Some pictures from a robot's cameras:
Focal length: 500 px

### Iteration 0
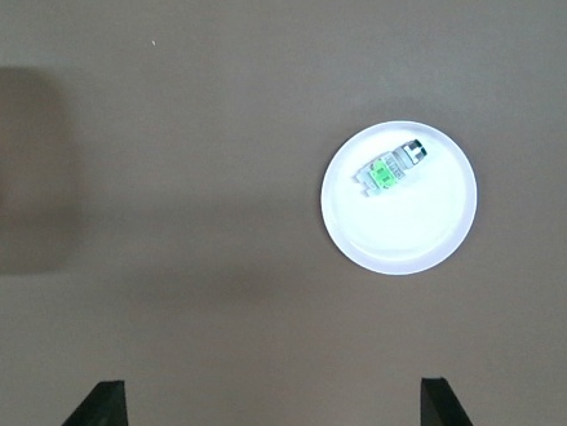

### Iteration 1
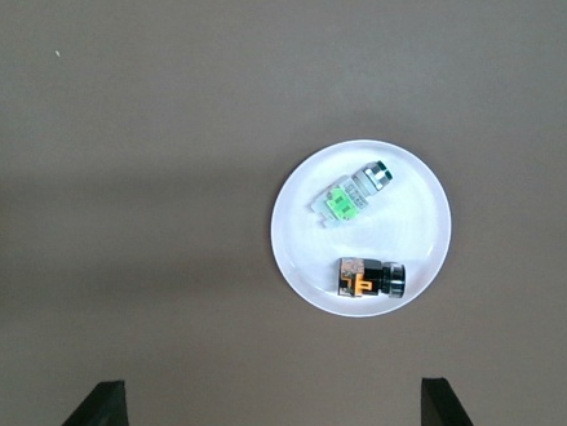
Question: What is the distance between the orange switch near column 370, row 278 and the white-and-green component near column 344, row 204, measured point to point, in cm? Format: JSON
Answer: {"result_cm": 7.8}

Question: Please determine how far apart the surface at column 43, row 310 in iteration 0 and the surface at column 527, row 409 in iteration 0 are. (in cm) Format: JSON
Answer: {"result_cm": 64.0}

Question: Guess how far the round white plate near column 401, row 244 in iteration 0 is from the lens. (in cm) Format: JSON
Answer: {"result_cm": 60.7}

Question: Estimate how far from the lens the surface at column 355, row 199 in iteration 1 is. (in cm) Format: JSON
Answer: {"result_cm": 48.5}

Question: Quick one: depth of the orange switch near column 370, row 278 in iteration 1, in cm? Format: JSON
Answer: {"result_cm": 49.3}

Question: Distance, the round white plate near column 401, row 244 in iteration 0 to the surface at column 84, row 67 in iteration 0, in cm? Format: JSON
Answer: {"result_cm": 43.8}

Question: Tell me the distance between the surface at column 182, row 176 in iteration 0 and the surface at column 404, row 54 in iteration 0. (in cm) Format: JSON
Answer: {"result_cm": 30.3}

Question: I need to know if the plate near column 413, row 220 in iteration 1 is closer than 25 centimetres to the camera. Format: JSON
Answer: {"result": false}

